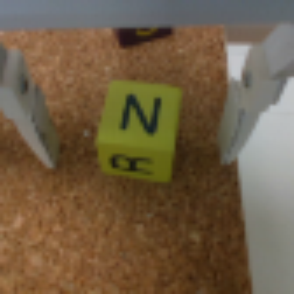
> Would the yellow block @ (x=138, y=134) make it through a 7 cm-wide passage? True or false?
True.
